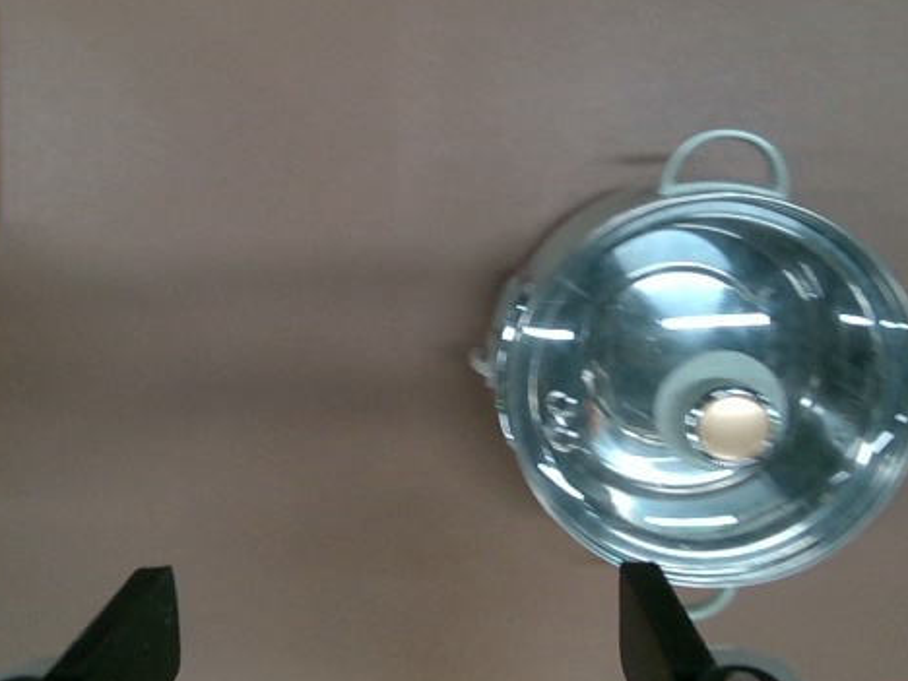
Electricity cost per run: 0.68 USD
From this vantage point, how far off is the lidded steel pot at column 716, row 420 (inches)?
16 inches

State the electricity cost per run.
0.68 USD

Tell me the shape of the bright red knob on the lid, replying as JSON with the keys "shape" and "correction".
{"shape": "round", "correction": "The knob is pale beige, not bright red."}

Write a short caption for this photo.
A lidded pot with loop handles rests on a brown surface near a robot gripper.

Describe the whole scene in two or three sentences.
A round pot with a shiny, see-through lid sits on a plain brown surface, toward the right side of the view. The lid has a pale round knob and reflects bright lights, and the pot has pale loop handles. Two dark gripper fingers reach in from the bottom edge, and the left side of the surface is empty.

